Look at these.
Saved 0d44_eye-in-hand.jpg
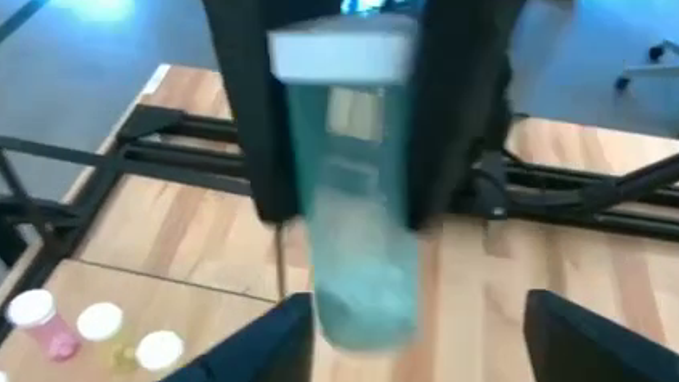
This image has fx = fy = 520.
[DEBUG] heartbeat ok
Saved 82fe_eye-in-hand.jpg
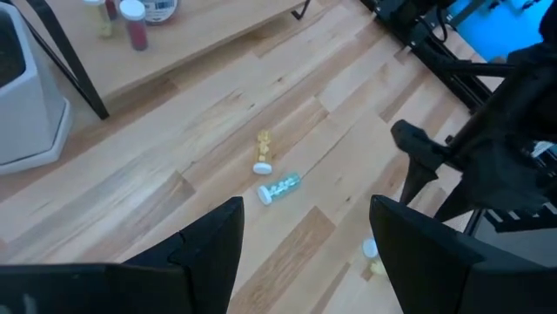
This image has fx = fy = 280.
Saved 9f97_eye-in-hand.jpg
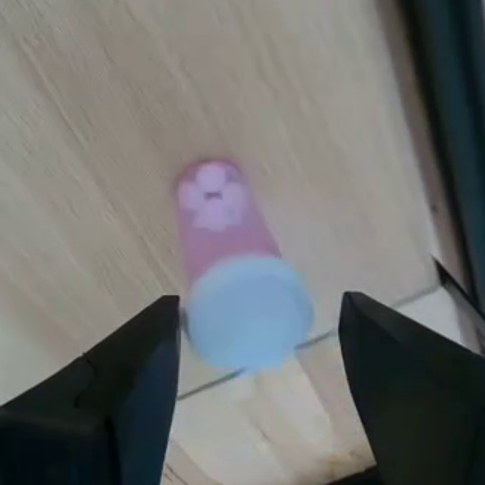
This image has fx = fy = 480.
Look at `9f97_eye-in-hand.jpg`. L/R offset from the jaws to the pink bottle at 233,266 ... Left by 0.6 centimeters.
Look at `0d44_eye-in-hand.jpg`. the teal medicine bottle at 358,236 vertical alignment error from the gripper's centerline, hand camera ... Up by 2.1 centimeters.
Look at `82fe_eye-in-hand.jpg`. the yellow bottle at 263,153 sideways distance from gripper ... Left by 3.9 centimeters.
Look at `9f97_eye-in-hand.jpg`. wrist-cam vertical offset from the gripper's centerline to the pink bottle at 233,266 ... Up by 1.4 centimeters.
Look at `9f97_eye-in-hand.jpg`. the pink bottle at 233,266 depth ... 9.9 centimeters.
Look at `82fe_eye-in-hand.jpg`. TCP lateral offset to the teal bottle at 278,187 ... Left by 1.5 centimeters.
